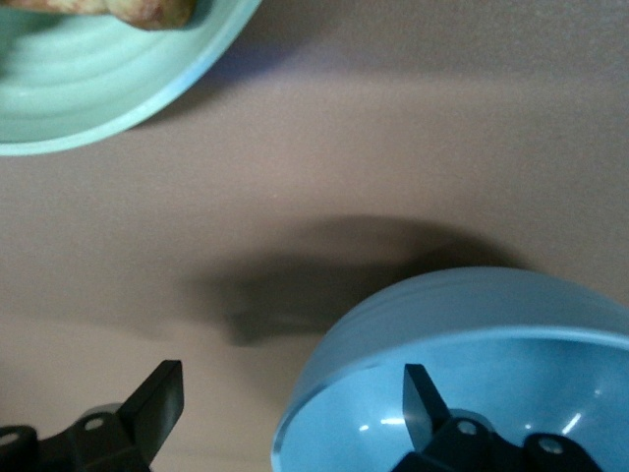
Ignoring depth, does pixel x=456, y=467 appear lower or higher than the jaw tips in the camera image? lower
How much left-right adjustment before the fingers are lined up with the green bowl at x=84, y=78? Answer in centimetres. 6 left
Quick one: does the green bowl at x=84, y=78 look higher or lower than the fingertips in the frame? higher
